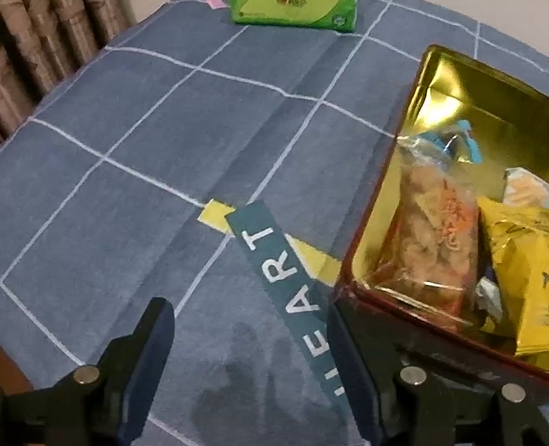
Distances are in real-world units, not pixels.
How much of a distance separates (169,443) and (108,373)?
0.111 metres

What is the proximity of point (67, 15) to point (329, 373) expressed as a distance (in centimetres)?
80.0

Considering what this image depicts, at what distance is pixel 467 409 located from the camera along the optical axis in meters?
0.067

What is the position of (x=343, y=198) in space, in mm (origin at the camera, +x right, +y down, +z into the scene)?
(45, -16, 229)

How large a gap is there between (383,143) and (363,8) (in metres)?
0.235

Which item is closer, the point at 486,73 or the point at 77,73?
the point at 486,73

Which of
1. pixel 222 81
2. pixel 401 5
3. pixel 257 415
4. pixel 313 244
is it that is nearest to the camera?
pixel 257 415

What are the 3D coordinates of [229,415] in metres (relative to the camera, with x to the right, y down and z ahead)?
(-0.021, 0.099, 0.162)

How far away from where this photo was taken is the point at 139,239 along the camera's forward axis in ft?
0.702

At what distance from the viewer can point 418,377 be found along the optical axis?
7.4 centimetres

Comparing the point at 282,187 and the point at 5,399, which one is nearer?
the point at 5,399

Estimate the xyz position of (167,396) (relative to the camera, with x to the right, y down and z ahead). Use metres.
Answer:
(-0.055, 0.092, 0.166)

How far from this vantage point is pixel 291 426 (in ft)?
0.525

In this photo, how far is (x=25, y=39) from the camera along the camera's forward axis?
0.509m

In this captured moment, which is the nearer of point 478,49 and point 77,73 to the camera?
point 77,73

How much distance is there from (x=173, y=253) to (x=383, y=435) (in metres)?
0.169

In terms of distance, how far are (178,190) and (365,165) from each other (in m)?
0.130

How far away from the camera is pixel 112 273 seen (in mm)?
201

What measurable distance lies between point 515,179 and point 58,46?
826mm

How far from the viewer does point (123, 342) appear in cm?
8.7

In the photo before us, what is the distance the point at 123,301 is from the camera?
19.2cm

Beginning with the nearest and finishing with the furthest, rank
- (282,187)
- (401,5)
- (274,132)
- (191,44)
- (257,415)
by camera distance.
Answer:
(257,415) → (282,187) → (274,132) → (191,44) → (401,5)

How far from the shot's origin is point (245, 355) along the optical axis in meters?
0.178
